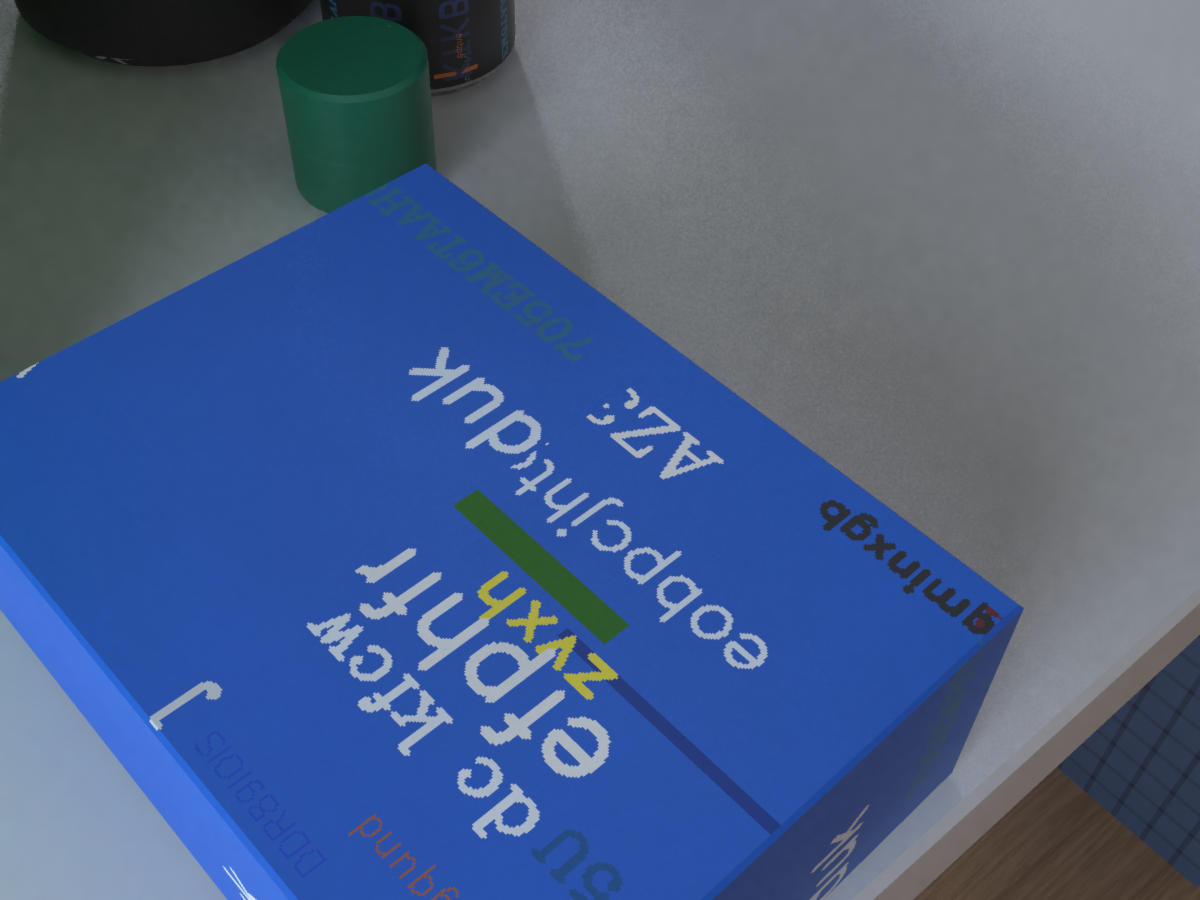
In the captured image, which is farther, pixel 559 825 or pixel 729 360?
pixel 729 360

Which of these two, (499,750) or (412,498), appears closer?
(499,750)

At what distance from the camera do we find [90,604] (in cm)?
20.8

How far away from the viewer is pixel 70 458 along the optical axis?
0.23 m

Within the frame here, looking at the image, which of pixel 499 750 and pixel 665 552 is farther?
pixel 665 552

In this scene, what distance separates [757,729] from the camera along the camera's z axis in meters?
0.20

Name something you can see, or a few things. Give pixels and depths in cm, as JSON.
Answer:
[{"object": "cylinder", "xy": [355, 107], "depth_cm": 32.3}]

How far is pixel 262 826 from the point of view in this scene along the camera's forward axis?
18.5 cm

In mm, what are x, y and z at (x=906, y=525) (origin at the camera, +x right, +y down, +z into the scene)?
(48, 12, 222)

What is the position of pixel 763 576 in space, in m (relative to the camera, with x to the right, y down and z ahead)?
(0.025, 0.019, 0.214)

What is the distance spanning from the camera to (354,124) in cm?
32.7

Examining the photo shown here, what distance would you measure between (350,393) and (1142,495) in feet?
0.55

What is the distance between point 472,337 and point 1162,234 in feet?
0.65

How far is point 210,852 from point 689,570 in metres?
0.09

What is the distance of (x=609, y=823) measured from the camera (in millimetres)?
187

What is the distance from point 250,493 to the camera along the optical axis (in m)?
0.22

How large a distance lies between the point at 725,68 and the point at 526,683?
0.25 m

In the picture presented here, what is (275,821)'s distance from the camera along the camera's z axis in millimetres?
186
